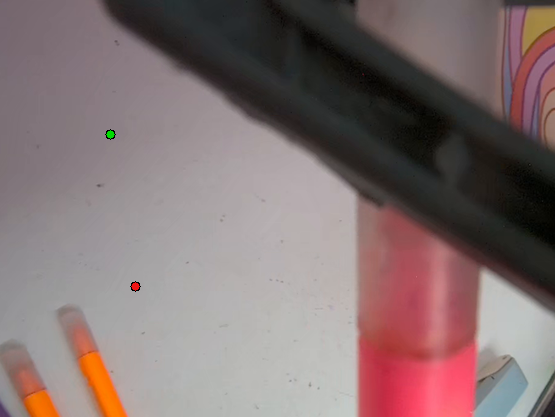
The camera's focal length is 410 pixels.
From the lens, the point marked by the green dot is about 0.476 m away.
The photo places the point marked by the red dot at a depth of 0.419 m.
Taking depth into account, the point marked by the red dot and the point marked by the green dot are 0.147 m apart.
